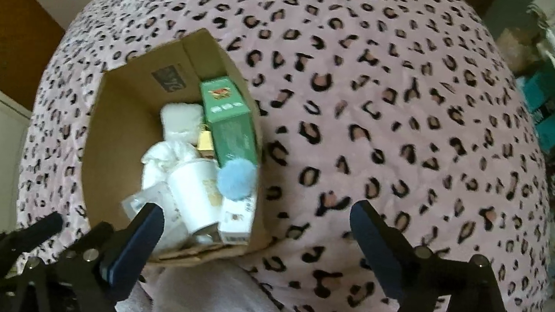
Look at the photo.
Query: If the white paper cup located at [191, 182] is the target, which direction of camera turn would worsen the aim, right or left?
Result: Right.
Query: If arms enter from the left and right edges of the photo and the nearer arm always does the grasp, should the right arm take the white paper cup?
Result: No.
